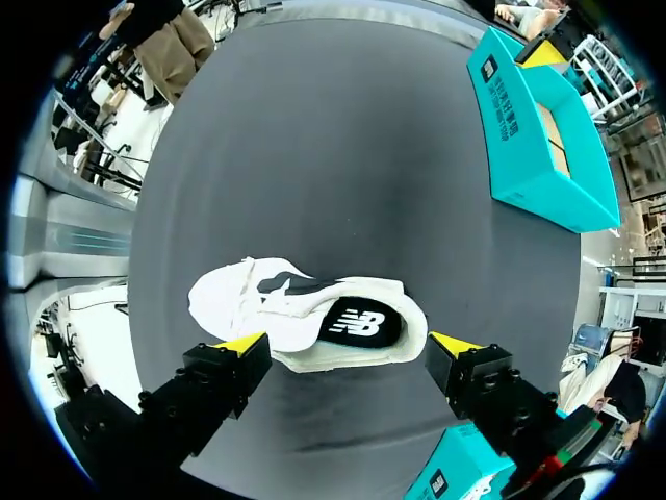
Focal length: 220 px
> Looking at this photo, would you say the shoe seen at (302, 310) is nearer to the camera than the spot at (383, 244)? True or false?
true
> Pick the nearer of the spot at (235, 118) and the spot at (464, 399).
spot at (464, 399)
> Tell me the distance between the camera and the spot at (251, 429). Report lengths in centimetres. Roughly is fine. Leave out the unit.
26
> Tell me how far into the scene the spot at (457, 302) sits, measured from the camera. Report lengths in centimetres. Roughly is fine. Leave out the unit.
28
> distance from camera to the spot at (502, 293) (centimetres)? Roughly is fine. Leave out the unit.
28
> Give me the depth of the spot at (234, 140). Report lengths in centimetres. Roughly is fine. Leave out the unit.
28
